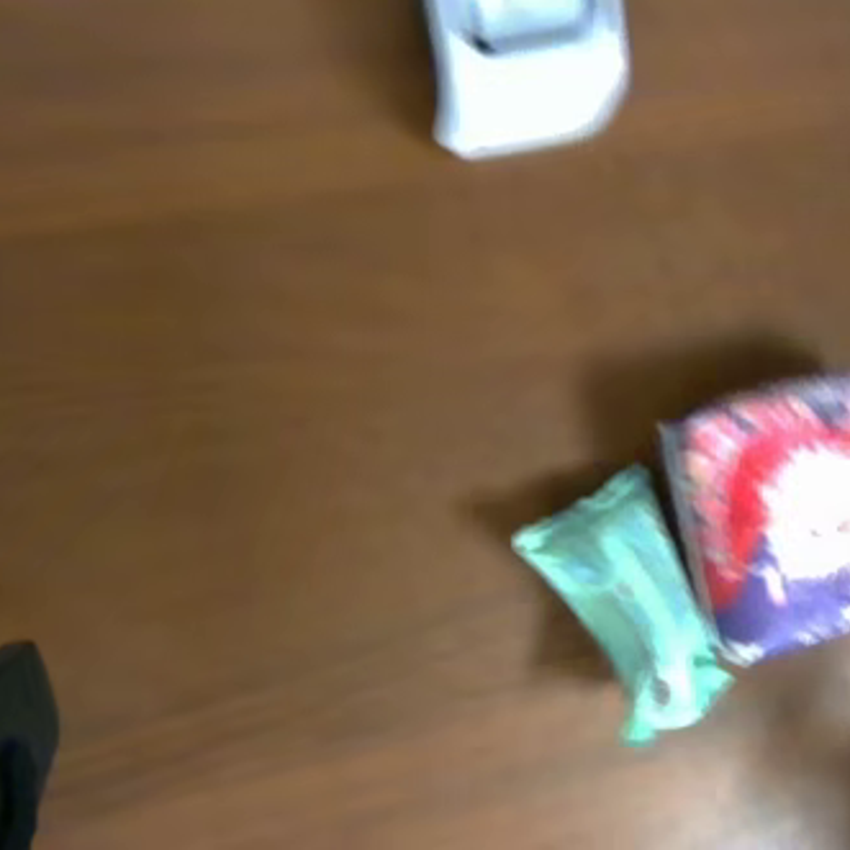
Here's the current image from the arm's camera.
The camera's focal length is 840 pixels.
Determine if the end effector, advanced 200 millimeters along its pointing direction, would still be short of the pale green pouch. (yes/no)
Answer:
yes
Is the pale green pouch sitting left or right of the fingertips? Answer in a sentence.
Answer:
To center on the pale green pouch, the arm must translate right.
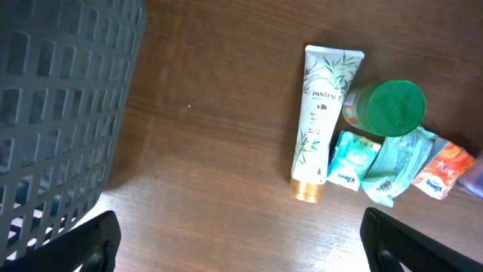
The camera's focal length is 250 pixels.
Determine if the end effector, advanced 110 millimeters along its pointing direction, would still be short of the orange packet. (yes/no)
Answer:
yes
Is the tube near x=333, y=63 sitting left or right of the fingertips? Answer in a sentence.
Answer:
To center on the tube, the arm must translate right.
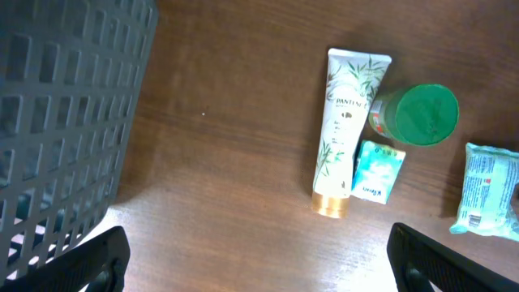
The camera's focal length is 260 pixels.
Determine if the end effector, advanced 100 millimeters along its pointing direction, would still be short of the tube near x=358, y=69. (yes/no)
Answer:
yes
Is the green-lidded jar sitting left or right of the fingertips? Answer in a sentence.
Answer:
To center on the green-lidded jar, the arm must translate right.
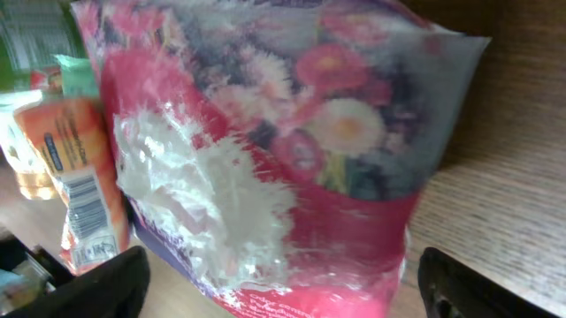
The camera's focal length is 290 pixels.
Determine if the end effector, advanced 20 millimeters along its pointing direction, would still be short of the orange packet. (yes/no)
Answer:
yes
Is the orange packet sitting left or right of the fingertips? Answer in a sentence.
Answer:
To center on the orange packet, the arm must translate left.
